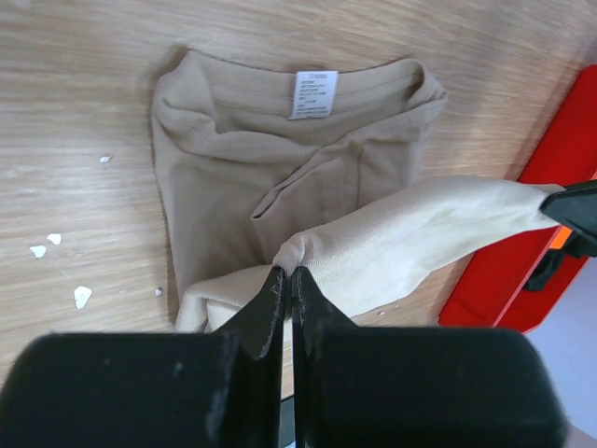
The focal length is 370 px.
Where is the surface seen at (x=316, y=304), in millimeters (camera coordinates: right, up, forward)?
(5, -21, 100)

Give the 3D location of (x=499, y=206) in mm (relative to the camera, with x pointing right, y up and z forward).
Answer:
(120, 12, 218)

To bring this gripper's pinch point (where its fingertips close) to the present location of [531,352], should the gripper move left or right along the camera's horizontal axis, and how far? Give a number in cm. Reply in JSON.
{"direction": "right", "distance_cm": 2.5}

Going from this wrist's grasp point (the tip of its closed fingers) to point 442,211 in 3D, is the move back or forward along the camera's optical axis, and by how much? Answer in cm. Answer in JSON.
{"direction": "forward", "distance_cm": 4.7}

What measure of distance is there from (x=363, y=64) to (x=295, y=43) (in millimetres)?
59

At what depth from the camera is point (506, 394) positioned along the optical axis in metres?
0.031

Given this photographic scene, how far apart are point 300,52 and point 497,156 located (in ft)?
1.019

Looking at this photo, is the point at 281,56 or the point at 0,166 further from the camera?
the point at 281,56

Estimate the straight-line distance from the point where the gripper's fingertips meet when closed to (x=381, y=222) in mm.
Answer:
54

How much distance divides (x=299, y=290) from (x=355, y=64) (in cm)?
19.1

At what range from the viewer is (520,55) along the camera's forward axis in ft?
1.142

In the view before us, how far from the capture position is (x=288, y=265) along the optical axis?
142mm

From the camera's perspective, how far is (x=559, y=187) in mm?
236

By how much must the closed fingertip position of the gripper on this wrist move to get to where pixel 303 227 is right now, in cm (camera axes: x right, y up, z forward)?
(0.7, 1.7, 13.1)

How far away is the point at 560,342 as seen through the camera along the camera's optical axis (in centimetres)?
73.2

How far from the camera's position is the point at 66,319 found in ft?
0.737

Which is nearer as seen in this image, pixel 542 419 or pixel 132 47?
pixel 542 419

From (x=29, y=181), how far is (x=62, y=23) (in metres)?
0.075

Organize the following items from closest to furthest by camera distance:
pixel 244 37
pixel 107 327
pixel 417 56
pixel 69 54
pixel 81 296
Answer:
1. pixel 69 54
2. pixel 244 37
3. pixel 81 296
4. pixel 107 327
5. pixel 417 56

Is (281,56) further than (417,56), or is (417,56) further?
(417,56)

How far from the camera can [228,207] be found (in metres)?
0.243

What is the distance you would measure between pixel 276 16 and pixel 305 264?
142 mm

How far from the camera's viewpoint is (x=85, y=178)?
18.9cm

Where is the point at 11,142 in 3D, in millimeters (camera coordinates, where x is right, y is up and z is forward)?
(-130, 38, 164)

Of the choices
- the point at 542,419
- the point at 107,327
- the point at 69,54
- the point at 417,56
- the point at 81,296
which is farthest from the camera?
the point at 417,56

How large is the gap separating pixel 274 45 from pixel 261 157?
0.217 feet

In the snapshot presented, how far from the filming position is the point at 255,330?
81mm
